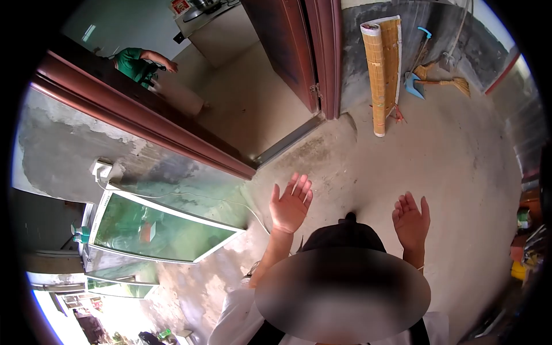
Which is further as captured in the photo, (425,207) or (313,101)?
(313,101)

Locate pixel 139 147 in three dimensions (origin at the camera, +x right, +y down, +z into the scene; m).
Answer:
(-0.599, -0.150, 0.545)

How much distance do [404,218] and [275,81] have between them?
1.637 metres

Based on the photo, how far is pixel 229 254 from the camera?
5.131 feet

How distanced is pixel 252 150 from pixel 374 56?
1225 millimetres

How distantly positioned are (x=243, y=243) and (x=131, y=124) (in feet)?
4.395

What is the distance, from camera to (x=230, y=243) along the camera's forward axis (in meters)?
1.558

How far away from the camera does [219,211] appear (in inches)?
64.02

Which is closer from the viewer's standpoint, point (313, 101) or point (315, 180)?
point (313, 101)

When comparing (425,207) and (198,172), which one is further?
(198,172)

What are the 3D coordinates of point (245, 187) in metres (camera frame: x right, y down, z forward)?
(-0.329, 0.036, 1.535)

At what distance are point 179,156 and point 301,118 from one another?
1065mm

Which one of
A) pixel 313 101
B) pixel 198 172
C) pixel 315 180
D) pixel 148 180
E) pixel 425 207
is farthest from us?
pixel 315 180

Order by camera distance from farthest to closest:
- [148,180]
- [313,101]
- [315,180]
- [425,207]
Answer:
1. [315,180]
2. [313,101]
3. [148,180]
4. [425,207]

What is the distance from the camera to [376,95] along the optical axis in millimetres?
938

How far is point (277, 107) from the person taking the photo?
155.0cm

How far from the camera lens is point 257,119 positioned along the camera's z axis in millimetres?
1610

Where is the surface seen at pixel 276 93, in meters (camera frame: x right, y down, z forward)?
(-0.065, -0.850, 1.529)

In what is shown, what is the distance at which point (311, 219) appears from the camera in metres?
1.458

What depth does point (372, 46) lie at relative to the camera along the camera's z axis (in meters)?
0.606

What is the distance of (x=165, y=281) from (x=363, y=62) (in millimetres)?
3118

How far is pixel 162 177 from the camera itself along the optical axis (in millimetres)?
808

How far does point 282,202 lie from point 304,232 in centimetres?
115.7
